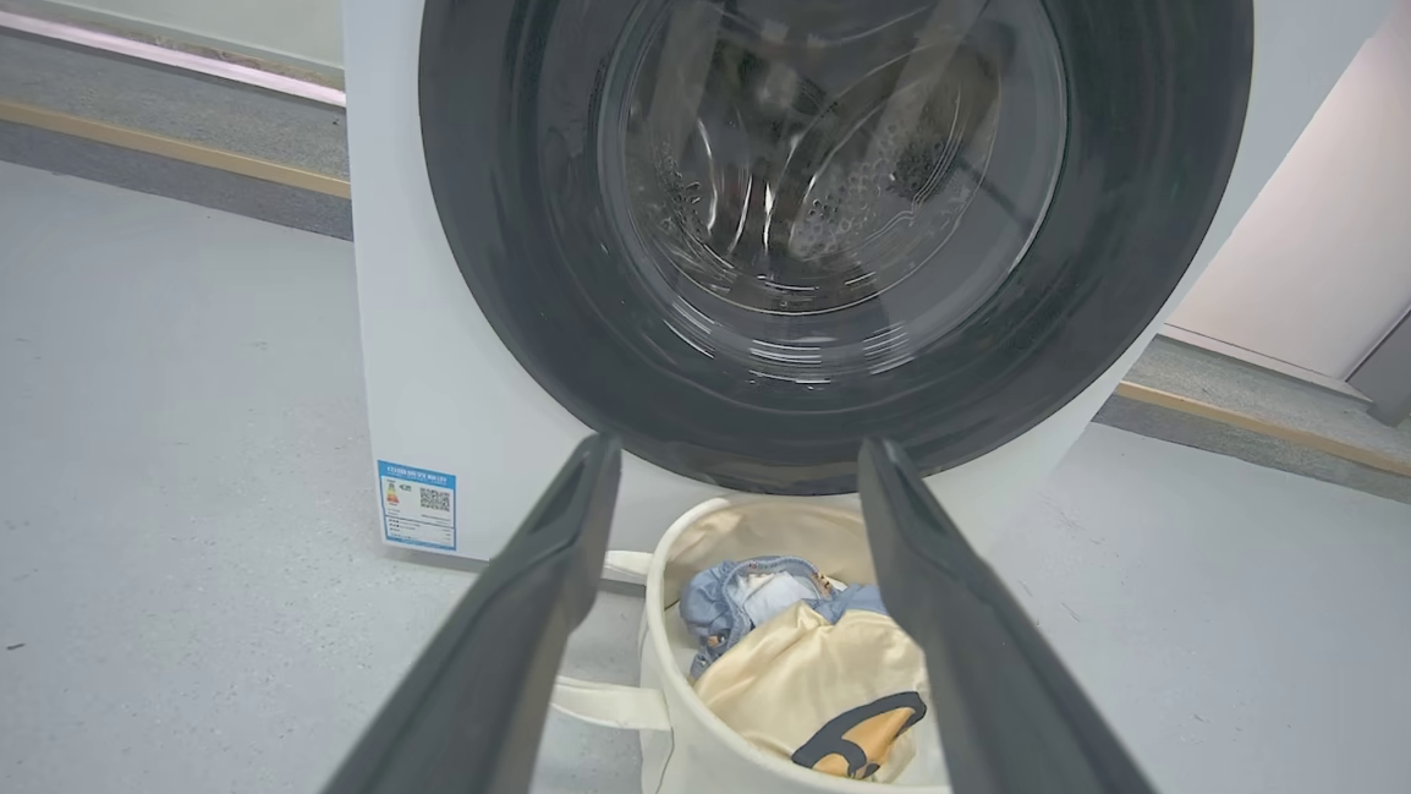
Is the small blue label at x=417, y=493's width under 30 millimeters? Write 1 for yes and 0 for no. 0
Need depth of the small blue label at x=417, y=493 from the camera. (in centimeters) 53.7 centimeters
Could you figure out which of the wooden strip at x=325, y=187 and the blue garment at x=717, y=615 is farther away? The wooden strip
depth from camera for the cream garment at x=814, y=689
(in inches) 16.0 inches
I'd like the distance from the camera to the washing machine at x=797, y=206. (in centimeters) 44.4 centimeters
